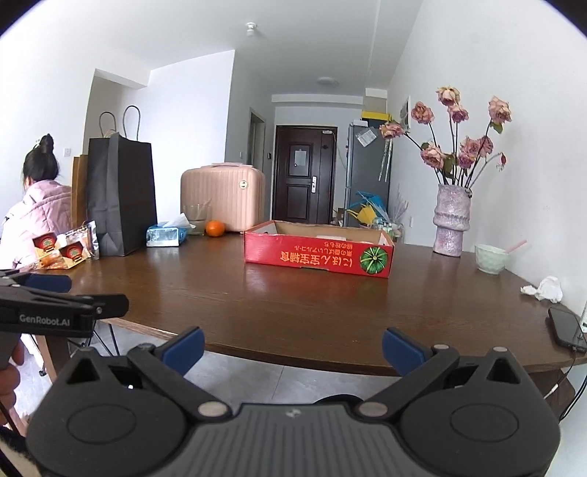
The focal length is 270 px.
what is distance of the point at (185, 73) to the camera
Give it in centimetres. 265.4 centimetres or so.
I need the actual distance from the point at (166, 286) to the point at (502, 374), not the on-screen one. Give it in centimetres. It comes to 46.9 centimetres.
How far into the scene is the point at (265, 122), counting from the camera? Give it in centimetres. 421.3 centimetres from the camera.
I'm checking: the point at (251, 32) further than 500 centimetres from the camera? No
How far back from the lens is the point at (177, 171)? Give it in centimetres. Somewhere near 300.9 centimetres.
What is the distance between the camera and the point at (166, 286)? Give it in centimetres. I'd say 43.4 centimetres.
